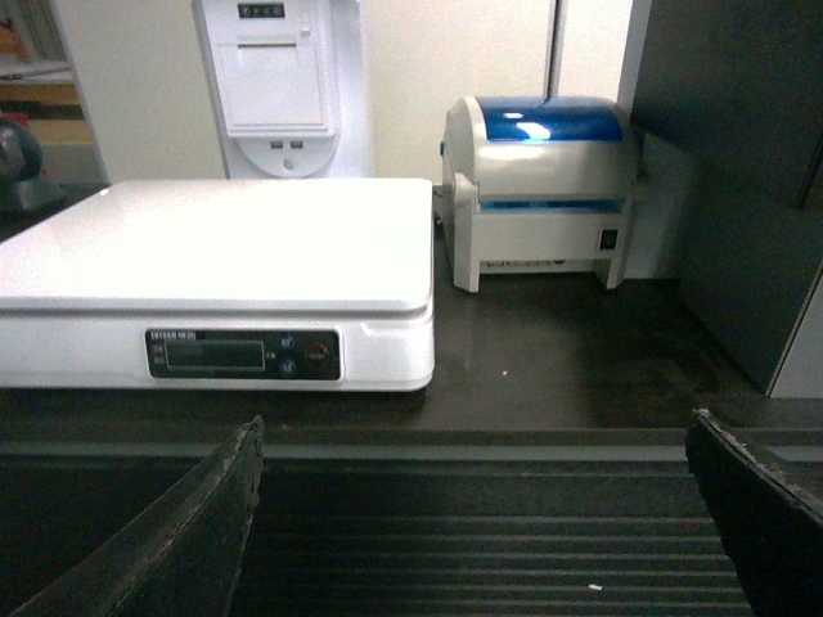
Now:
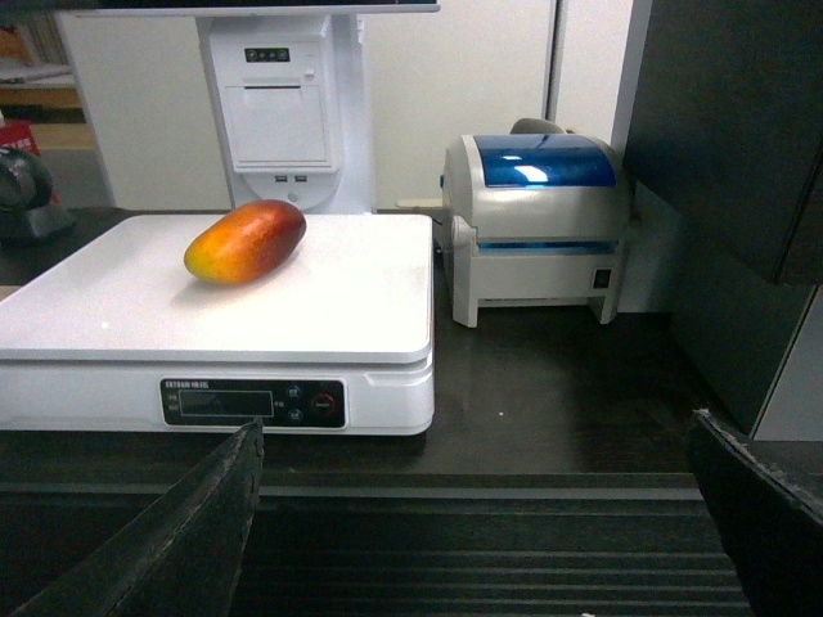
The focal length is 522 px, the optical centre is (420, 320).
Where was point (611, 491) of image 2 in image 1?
[621, 450]
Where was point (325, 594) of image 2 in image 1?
[321, 563]
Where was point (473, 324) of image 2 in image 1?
[475, 288]
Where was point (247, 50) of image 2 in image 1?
[240, 6]
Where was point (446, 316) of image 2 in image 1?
[447, 283]
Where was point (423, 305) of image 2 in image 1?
[423, 257]
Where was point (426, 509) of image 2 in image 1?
[426, 470]
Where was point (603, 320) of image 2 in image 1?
[610, 285]
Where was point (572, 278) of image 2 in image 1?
[578, 239]
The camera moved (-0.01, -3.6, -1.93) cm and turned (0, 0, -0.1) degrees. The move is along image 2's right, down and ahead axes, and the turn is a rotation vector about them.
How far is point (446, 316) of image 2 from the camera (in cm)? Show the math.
Match in image 1: (447, 283)
Lens distortion: small
Corrected for the turn = (447, 283) rotated by (0, 0, 0.1) degrees = (447, 283)
Shift in y = 283 − 316 = -33 px
Pixels from centre = 283 − 320 = -37 px
Depth = (focal length × move down − pixels from centre × move ahead) ÷ shift = (522 × (-3.6) − (-37) × (-1.93)) ÷ (-33) = (-1879.2 − 71.41) ÷ (-33) = -1950.61 ÷ (-33) = 59.1 cm
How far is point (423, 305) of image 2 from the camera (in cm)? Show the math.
Match in image 1: (423, 257)
Lens distortion: small
Corrected for the turn = (423, 257) rotated by (0, 0, 0.1) degrees = (423, 257)
Shift in y = 257 − 305 = -48 px
Pixels from centre = 257 − 320 = -63 px
Depth = (focal length × move down − pixels from centre × move ahead) ÷ shift = (522 × (-3.6) − (-63) × (-1.93)) ÷ (-48) = (-1879.2 − 121.59) ÷ (-48) = -2000.79 ÷ (-48) = 41.7 cm
